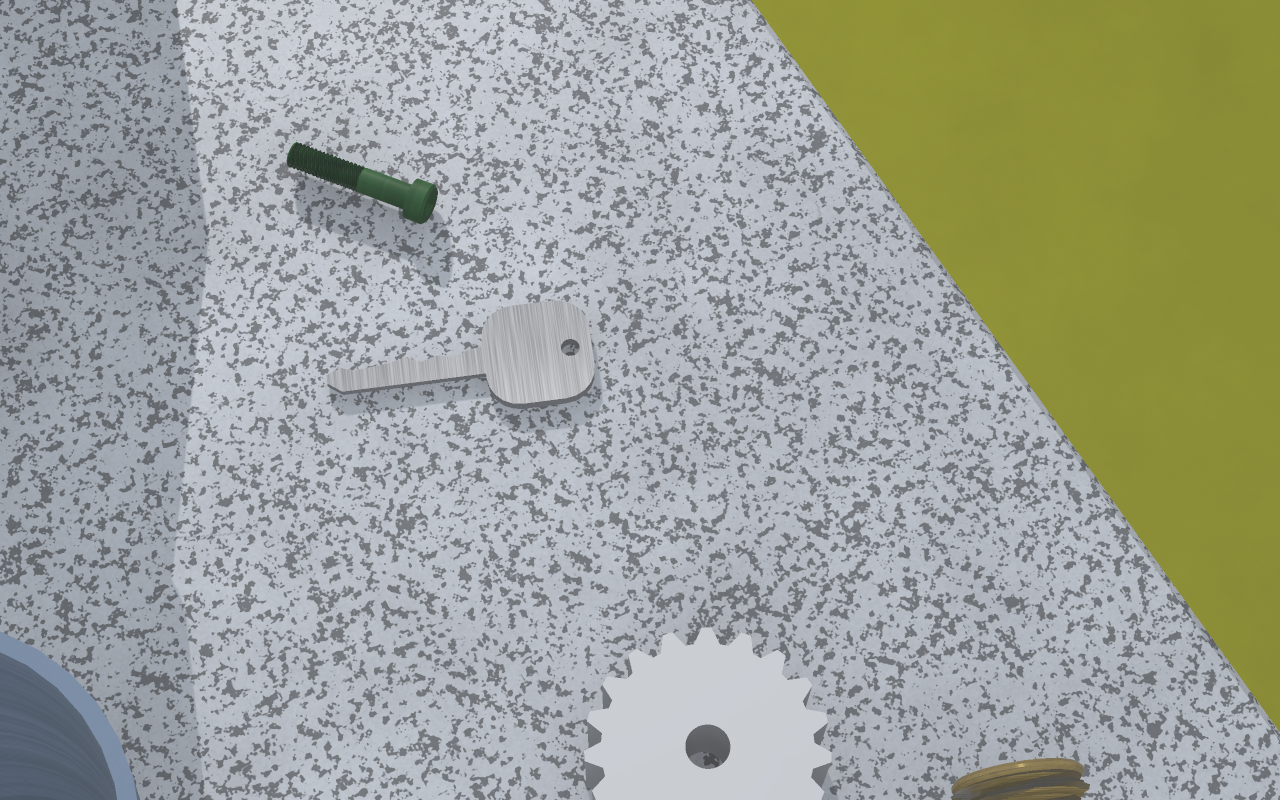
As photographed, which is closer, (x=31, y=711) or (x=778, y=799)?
(x=31, y=711)

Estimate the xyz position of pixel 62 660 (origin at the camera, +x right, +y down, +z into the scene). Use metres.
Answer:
(-0.117, 0.053, 0.436)

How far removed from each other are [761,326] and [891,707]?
8.8 centimetres

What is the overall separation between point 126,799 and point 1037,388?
88.7 centimetres

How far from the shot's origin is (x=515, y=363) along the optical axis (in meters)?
0.46

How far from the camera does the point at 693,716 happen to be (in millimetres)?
411

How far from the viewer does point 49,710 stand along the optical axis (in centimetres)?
35.8

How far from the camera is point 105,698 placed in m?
0.43

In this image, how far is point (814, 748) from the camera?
408 mm

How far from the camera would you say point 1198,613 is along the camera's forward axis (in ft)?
3.67

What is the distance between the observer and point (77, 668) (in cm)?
43.6

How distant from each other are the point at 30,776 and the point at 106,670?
1.63 inches

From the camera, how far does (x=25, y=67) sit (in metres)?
0.49

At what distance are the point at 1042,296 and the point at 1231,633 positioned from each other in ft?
0.69

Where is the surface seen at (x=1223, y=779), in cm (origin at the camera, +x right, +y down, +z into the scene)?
(11.6, 7.6, 42.9)

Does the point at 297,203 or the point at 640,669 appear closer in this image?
the point at 640,669

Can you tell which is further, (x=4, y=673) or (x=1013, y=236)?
(x=1013, y=236)
